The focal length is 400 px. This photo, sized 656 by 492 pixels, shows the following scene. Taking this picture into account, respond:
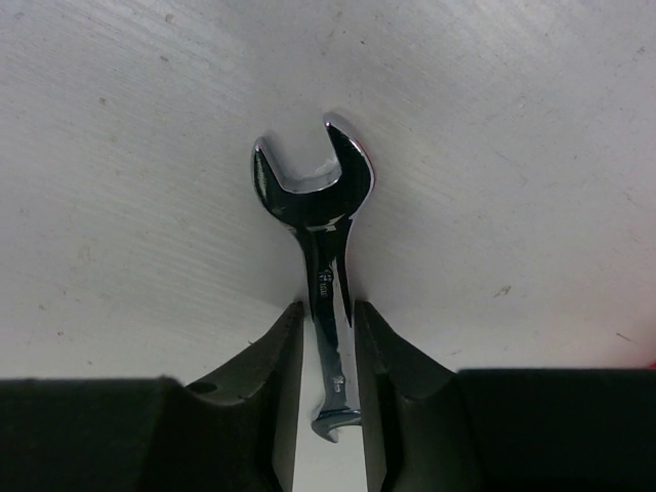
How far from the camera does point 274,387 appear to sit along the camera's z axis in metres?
0.079

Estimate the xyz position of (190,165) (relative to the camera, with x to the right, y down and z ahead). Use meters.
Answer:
(-0.039, -0.023, 0.110)

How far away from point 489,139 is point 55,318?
162 mm

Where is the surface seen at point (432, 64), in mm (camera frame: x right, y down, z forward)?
(23, -43, 93)

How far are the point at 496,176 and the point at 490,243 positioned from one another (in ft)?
0.082

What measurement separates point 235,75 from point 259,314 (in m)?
0.086

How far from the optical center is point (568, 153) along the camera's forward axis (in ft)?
0.357

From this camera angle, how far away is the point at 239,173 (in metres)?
0.111

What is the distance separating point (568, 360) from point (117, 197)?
0.185m

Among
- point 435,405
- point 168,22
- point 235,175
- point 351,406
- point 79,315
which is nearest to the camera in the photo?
point 435,405

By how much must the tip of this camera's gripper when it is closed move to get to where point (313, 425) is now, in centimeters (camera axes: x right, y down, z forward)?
(-0.8, 6.5, 5.3)

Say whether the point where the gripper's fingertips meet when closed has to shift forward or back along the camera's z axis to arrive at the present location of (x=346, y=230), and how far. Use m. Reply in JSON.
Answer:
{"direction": "back", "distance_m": 0.026}

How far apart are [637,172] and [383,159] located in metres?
0.073

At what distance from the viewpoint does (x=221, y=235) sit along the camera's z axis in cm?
12.5

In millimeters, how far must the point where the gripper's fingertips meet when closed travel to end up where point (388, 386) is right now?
78

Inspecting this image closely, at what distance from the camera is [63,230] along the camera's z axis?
0.123 metres

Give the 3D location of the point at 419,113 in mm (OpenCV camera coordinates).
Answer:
(22, -34, 101)

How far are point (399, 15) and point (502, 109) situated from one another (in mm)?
35

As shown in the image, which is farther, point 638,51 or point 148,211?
point 148,211

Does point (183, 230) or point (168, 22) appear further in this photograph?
point (183, 230)

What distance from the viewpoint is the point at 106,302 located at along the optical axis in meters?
0.145

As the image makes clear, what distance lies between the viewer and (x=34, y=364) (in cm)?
16.9

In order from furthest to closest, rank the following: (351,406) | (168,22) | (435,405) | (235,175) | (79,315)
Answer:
(351,406) → (79,315) → (235,175) → (168,22) → (435,405)

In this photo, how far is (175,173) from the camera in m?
0.111

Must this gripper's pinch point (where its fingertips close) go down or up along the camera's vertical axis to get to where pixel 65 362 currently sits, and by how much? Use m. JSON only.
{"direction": "down", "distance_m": 0.025}

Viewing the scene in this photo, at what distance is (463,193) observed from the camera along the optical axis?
117mm

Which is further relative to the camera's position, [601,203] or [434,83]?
[601,203]
